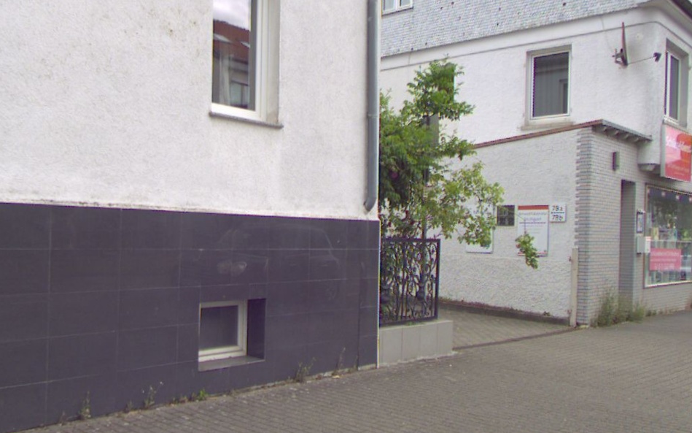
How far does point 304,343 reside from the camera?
6.98m

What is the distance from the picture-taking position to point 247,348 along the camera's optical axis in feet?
22.1

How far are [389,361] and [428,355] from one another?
803 millimetres

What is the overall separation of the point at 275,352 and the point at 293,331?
0.96 feet

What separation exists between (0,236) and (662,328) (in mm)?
11858

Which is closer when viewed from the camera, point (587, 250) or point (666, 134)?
point (587, 250)

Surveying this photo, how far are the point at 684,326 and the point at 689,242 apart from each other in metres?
5.33

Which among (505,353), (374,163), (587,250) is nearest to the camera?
(374,163)

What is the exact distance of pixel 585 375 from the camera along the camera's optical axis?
8441 millimetres

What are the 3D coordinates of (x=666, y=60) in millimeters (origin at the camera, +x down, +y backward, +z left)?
(-2951, -15831, -6216)

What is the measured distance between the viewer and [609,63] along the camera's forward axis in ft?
52.3

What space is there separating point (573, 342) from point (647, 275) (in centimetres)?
561

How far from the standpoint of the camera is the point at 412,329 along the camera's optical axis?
870 cm

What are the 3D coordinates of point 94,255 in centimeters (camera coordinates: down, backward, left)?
(27, -503, 182)

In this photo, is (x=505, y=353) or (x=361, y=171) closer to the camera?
(x=361, y=171)

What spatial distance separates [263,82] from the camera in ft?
22.4

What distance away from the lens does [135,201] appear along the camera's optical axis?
5.41 m

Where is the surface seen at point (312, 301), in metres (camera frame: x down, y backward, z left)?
(0.79, -7.06, 0.34)

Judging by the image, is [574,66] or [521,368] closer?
[521,368]

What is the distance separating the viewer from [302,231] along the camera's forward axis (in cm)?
695

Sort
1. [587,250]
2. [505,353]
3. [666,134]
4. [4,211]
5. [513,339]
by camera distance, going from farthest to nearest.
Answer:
[666,134] → [587,250] → [513,339] → [505,353] → [4,211]

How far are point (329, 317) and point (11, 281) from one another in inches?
138

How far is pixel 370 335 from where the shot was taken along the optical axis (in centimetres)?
787
